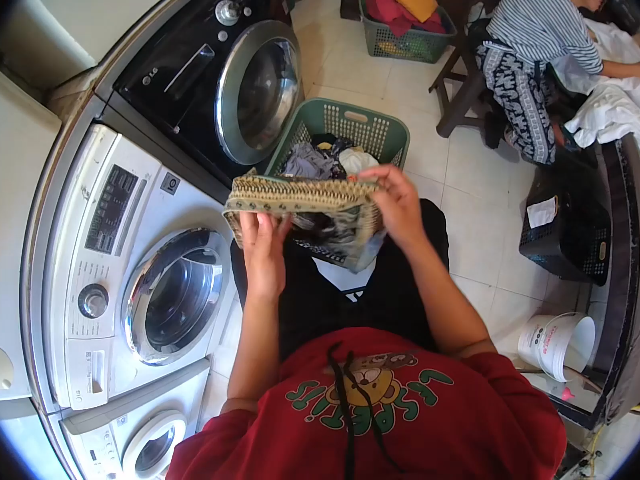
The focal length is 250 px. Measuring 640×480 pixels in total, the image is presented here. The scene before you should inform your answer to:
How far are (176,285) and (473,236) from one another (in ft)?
3.976

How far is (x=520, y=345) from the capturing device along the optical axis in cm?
84.1

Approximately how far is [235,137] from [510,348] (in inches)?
59.79

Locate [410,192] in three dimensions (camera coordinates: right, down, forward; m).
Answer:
(0.118, -0.061, 0.302)

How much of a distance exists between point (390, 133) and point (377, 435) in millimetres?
918

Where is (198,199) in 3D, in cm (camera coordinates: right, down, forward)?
(-31.1, -10.1, 56.8)

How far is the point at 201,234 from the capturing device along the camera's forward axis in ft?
2.131

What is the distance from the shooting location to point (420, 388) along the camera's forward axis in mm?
198

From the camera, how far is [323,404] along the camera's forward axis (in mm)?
201

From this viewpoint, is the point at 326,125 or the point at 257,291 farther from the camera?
the point at 326,125

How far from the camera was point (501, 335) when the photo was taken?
927 millimetres

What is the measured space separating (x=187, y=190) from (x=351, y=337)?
0.470 metres

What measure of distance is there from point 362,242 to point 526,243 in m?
1.103

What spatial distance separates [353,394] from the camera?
209 millimetres

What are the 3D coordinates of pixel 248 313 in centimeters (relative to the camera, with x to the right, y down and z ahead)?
(-9.3, 9.6, 30.1)

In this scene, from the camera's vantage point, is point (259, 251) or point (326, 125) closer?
point (259, 251)

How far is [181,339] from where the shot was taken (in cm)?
60.4

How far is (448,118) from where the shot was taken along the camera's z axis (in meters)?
0.962

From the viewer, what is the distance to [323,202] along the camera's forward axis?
287 millimetres

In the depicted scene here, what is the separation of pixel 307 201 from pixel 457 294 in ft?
0.821

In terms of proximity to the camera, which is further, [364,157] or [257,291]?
[364,157]
